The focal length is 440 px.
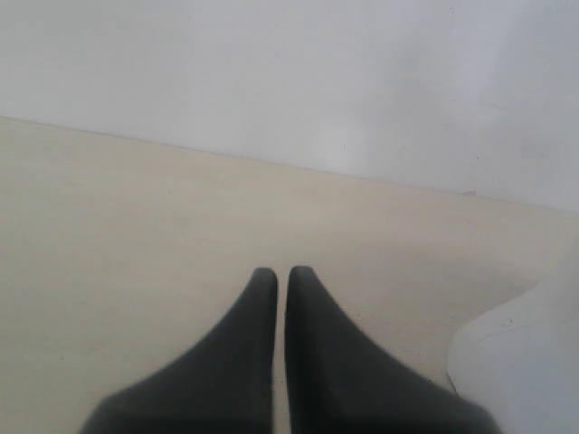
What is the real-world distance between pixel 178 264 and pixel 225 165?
9.98 inches

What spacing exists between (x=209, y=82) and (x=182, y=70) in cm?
4.1

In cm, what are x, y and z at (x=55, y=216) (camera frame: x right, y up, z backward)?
(-25.1, -2.1, -48.7)

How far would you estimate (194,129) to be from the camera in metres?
0.684

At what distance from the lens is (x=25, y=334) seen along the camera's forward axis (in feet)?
1.142

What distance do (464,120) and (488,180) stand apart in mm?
119

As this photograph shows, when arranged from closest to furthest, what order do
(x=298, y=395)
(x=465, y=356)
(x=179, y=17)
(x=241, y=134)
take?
(x=298, y=395) < (x=465, y=356) < (x=179, y=17) < (x=241, y=134)

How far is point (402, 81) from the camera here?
0.654m

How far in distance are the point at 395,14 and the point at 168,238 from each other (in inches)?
16.57

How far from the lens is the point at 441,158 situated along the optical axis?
0.717m

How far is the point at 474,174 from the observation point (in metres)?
0.732

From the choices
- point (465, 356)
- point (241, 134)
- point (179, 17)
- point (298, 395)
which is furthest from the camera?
point (241, 134)

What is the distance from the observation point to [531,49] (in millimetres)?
635

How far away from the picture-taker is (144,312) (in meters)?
0.390

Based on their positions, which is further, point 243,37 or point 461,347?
point 243,37

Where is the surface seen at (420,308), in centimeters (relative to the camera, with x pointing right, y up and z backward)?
(13.8, -11.6, -46.5)

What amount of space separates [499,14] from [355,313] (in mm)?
460

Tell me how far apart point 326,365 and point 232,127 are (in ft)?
2.083

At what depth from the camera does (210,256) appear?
475mm

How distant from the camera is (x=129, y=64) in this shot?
24.96 inches

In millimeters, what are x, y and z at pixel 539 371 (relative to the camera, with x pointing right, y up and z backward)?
(172, -119, -307)

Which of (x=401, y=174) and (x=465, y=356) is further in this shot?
(x=401, y=174)

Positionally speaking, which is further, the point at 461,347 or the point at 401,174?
the point at 401,174
